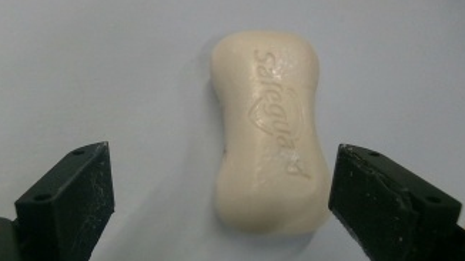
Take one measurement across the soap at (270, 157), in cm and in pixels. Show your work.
Actual span ≈ 8.9 cm
Edges: (267, 31), (273, 232)
Span in the image = √((273 − 267)² + (232 − 31)²) = 201 px
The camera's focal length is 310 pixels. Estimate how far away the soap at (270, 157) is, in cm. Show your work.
Depth = focal length × actual span ÷ span in the image = 310 × 8.9 ÷ 201 = 13.7 cm
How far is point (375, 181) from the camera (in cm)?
8.2
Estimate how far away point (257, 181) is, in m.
0.122
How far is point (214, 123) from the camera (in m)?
0.158
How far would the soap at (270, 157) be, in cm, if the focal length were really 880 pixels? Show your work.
Depth = focal length × actual span ÷ span in the image = 880 × 8.9 ÷ 201 = 39.0 cm
